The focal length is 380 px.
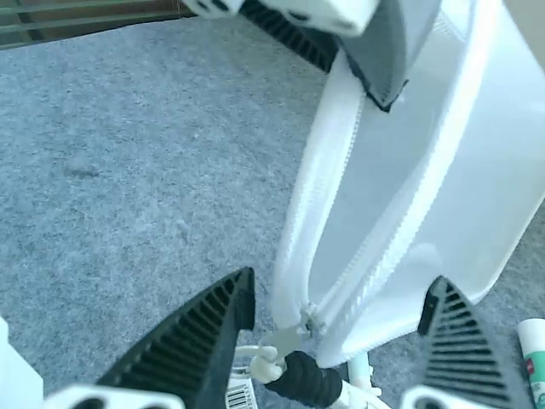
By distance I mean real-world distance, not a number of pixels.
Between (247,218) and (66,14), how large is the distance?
47.9 centimetres

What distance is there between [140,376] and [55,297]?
0.205 metres

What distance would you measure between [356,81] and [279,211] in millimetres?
208

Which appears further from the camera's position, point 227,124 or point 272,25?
point 227,124

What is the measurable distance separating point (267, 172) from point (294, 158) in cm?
3.5

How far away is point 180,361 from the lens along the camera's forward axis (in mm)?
84

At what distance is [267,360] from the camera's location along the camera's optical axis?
0.455 feet

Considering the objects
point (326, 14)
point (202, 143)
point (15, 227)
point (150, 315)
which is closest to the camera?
point (326, 14)

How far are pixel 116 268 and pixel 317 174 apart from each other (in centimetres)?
20.0

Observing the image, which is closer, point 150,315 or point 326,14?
point 326,14

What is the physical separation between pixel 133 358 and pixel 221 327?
0.023 metres

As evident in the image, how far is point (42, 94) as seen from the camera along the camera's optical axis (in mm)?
418

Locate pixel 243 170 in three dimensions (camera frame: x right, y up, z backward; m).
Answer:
(-0.035, 0.031, -0.350)

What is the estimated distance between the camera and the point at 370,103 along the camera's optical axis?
0.127 meters

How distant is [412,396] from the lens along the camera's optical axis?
0.230ft

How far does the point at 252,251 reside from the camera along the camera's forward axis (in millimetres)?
284

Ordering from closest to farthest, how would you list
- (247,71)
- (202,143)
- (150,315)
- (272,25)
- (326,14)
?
(326,14), (272,25), (150,315), (202,143), (247,71)

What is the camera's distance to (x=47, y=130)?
0.371 m

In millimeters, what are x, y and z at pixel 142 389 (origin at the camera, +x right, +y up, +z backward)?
(-27, -36, -74)

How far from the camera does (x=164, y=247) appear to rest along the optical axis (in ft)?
0.921

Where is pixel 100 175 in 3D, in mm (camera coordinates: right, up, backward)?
(-156, 25, -330)

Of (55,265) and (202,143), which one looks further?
(202,143)

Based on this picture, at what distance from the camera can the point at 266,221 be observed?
0.307 m
